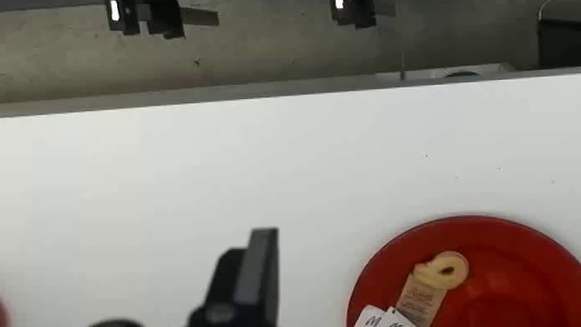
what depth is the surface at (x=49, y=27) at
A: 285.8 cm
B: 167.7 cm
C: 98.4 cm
B: 167.7 cm
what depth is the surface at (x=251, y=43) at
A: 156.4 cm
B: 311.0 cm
A: 156.4 cm
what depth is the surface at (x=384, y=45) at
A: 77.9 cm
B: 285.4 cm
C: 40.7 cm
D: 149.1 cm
D: 149.1 cm
